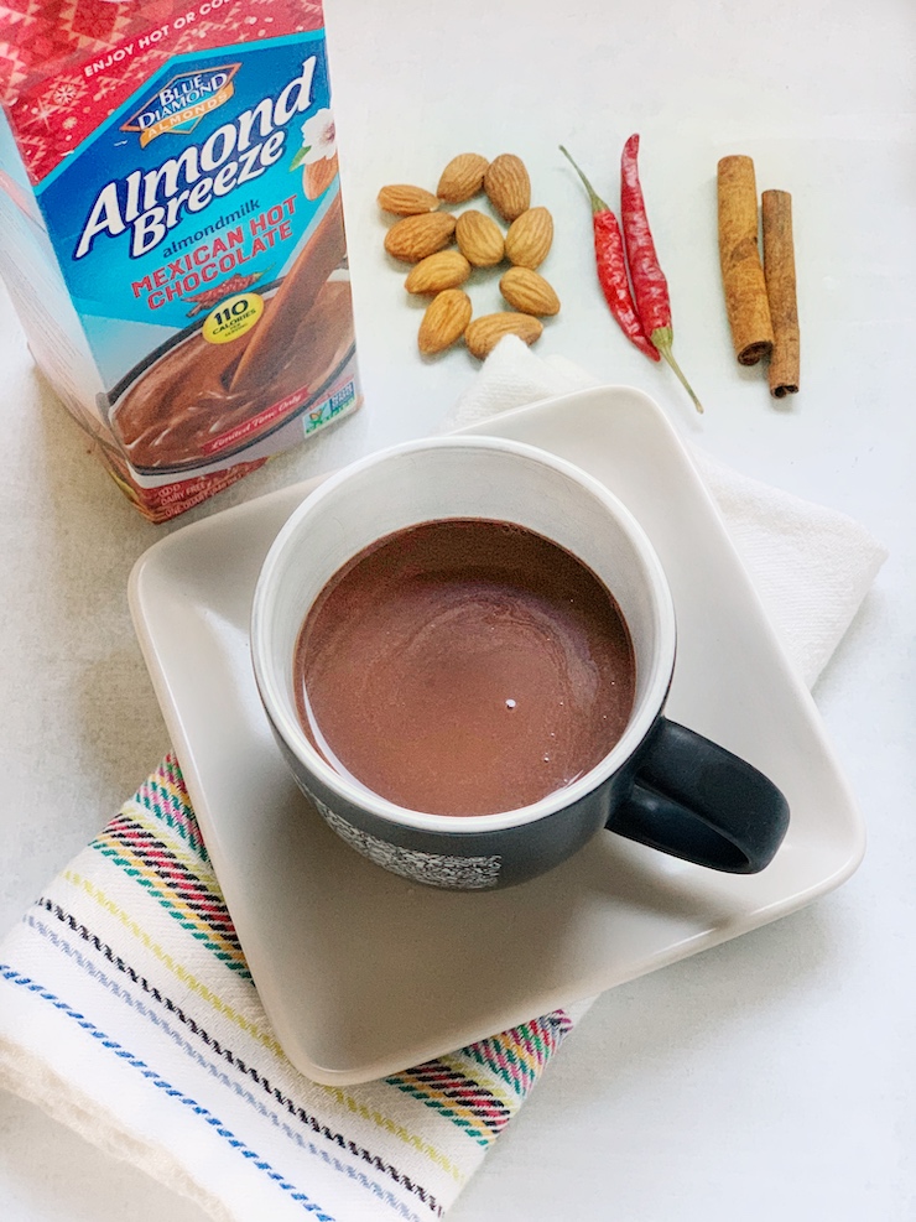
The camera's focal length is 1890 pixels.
Check: the cinnamon stick seen at (743, 260) nearer than 300 millimetres to camera? Reply YES or NO. Answer: NO
How far is the hot chocolate from me, looking through this camera? No need to be exact. Say it as you would aloud. Answer: five hundred seven millimetres
Is the red chili pepper seen at (648, 264) or the mug seen at (623, 781) the nearer one? Answer: the mug
What's the camera's distance to the white dish? No need to be exact. Say it as you would aloud. Answer: five hundred five millimetres
Need depth of point (467, 311) from the camera. No need to be exact. Say it as you would aloud. Answer: six hundred sixty millimetres
The white dish seen at (551, 927) and the mug seen at (623, 781): distance? No need to be exact. Say it as you would aloud. Answer: fifty-nine millimetres
distance camera point (568, 559)
No need to be exact. Say it as you would aloud. Answer: five hundred sixteen millimetres
